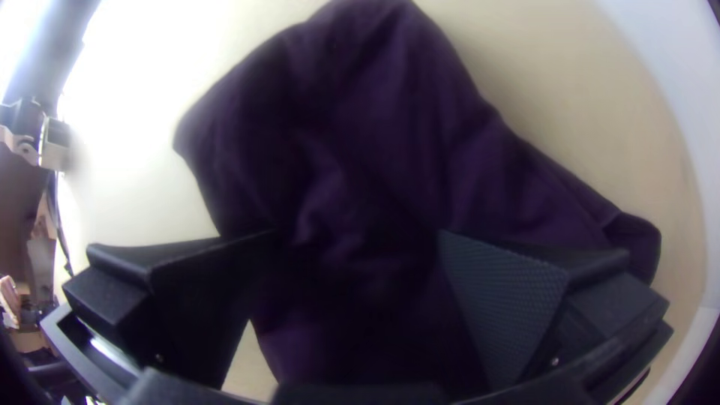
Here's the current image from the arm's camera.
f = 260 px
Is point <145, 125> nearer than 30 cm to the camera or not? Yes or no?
yes
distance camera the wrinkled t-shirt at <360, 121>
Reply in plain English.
It's 10.8 cm away.
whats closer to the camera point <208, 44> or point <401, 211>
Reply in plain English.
Point <401, 211>, it seems.
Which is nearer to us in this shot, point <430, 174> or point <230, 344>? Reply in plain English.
The nearer one is point <230, 344>.
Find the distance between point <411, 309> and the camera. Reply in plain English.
10.5 cm from the camera.
